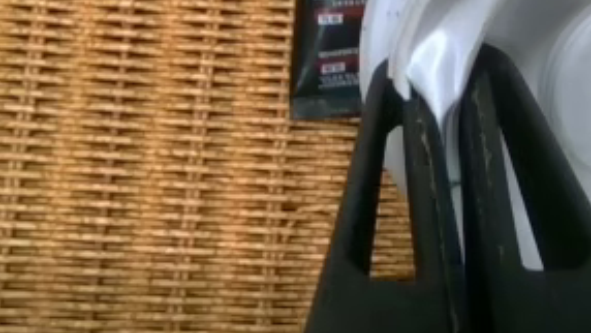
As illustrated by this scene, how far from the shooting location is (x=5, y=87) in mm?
231

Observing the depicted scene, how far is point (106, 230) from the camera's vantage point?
0.230 metres

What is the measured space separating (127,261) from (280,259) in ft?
0.160

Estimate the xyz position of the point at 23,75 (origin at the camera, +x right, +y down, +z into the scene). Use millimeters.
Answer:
(-89, -31, 231)

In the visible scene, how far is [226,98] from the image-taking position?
235 millimetres

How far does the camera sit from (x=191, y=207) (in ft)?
0.758

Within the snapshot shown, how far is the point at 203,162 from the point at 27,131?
5.7 centimetres

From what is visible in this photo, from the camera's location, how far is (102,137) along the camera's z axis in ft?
0.757

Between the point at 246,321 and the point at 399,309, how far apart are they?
0.161 m

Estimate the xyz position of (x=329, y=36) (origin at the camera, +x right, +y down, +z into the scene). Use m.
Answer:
(0.012, -0.044, 0.222)

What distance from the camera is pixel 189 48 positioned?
0.236 meters

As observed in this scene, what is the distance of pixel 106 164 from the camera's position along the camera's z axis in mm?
231

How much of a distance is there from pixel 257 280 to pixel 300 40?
8.2cm

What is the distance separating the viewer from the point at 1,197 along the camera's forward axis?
228 mm

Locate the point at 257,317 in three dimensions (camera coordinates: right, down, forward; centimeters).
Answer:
(-1.1, 4.9, 22.9)

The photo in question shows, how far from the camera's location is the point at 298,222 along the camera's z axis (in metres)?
0.233

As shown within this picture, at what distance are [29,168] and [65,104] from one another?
23 millimetres

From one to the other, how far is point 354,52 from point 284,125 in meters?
0.036
